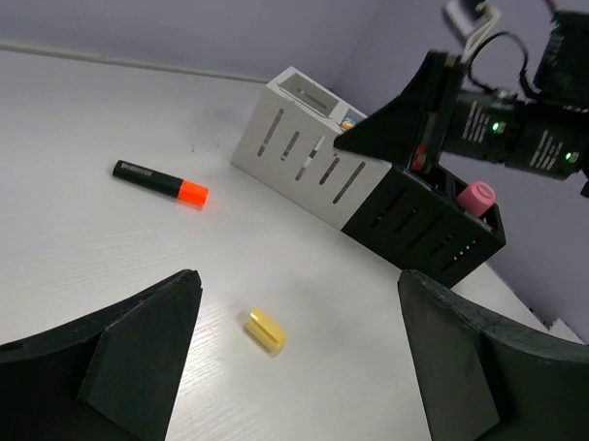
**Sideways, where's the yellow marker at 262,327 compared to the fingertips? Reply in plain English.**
The sideways correction needed to align the end effector with the yellow marker at 262,327 is 4.3 centimeters left.

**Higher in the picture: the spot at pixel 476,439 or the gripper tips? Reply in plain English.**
The gripper tips are higher in the picture.

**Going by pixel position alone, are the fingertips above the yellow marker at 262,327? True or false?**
True.

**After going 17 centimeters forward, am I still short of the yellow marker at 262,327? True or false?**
False

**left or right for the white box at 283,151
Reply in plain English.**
To line up with the white box, the gripper must shift left.

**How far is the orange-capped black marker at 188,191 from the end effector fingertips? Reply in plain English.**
The orange-capped black marker at 188,191 sits 33.0 centimeters from the gripper's fingertips.

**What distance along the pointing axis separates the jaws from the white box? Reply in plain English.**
The approach-axis offset between the TCP and the white box is 33.0 centimeters.

